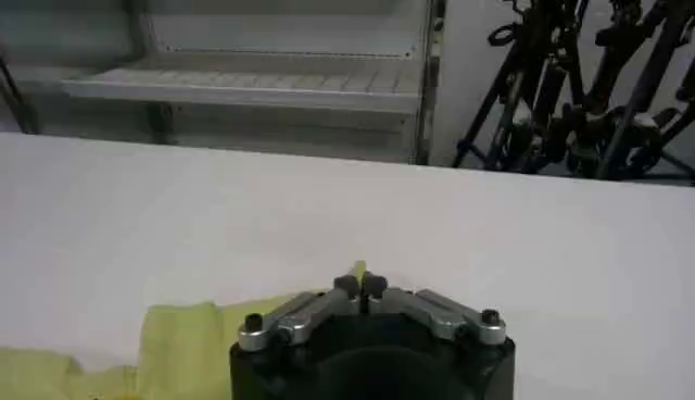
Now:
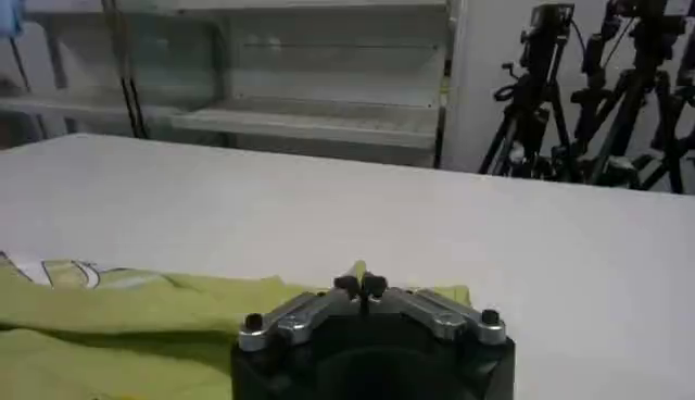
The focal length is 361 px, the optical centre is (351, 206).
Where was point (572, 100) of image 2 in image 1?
[597, 42]
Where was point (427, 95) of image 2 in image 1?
[405, 40]
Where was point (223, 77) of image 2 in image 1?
[138, 24]
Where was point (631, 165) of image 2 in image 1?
[653, 122]
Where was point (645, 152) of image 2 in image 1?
[669, 105]
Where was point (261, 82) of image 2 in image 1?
[191, 30]
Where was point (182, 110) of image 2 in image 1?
[84, 72]
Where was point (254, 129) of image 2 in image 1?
[181, 96]
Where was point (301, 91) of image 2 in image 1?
[244, 41]
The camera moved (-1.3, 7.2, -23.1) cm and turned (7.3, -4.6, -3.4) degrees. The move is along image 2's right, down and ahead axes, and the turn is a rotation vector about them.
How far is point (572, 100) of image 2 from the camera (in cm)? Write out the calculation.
In image 1: (597, 42)
Lens distortion: small
With the camera's turn undone = (597, 42) rotated by (-7.3, 4.6, 3.4) degrees = (637, 102)
Parallax in x = 637 - 572 = 65 px
Pixels from centre = 637 - 351 = 286 px
Depth = (focal length * move right - pixels from centre * move ahead) / parallax = (361 * (-1.3) - 286 * (-23.1)) / 65 = (-469.3 - (-6606.6)) / 65 = 6137.3 / 65 = 94.4 cm
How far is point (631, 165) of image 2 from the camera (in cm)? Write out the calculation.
In image 1: (653, 122)
Lens distortion: small
With the camera's turn undone = (653, 122) rotated by (-7.3, 4.6, 3.4) degrees = (703, 185)
Parallax in x = 703 - 631 = 72 px
Pixels from centre = 703 - 351 = 352 px
Depth = (focal length * move right - pixels from centre * move ahead) / parallax = (361 * (-1.3) - 352 * (-23.1)) / 72 = (-469.3 - (-8131.2)) / 72 = 7661.9 / 72 = 106.4 cm
